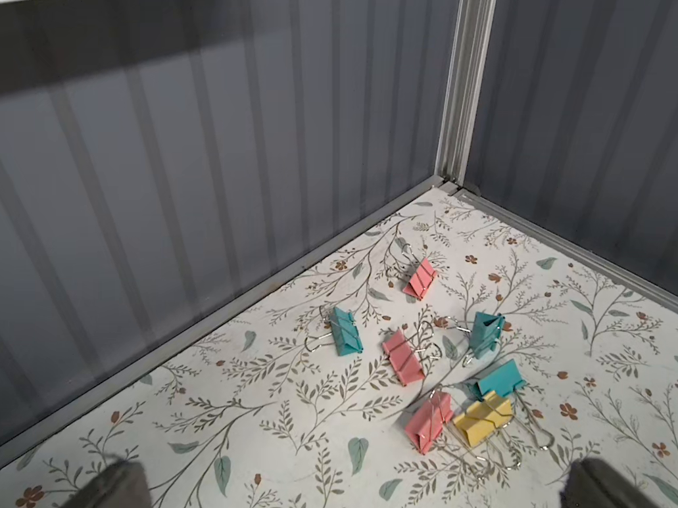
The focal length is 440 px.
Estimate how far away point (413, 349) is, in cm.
45.0
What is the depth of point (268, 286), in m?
0.562
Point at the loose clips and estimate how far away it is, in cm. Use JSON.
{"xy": [401, 357], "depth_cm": 45.2}
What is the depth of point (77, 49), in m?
0.326
